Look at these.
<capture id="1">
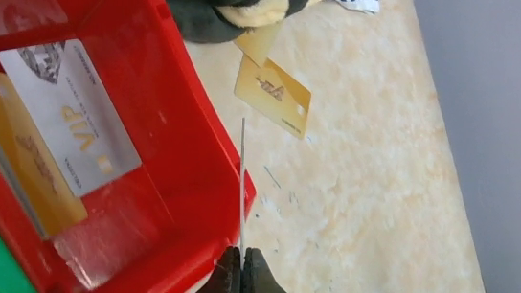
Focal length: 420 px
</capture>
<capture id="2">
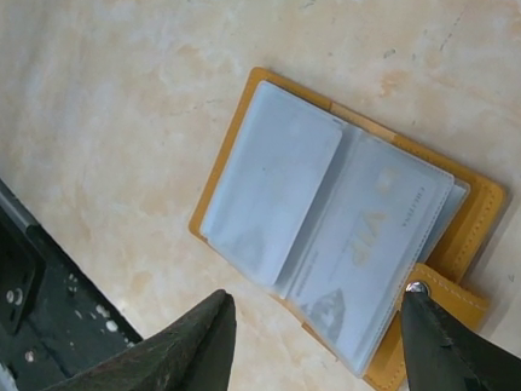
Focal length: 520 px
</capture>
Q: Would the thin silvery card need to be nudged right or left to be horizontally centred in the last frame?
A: left
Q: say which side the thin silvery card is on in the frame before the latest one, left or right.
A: left
